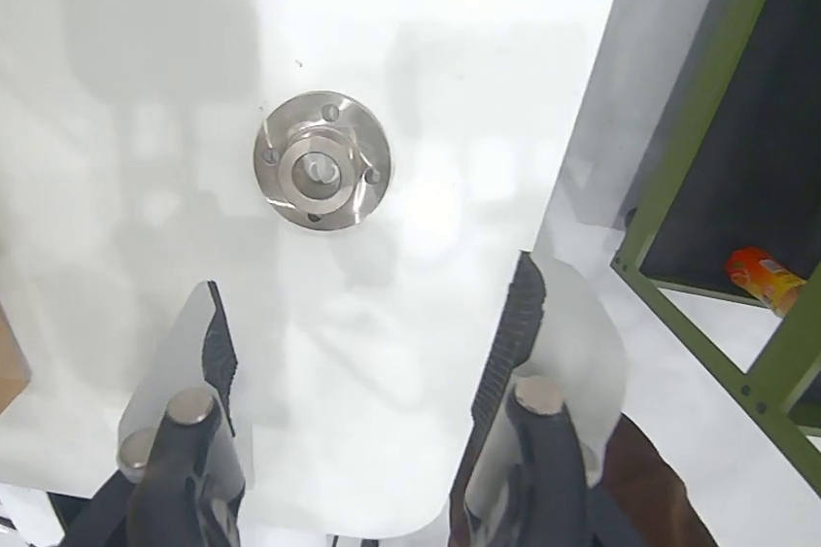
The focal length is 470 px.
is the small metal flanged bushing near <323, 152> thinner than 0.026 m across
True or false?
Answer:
false
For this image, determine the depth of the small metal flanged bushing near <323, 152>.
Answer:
0.180 m
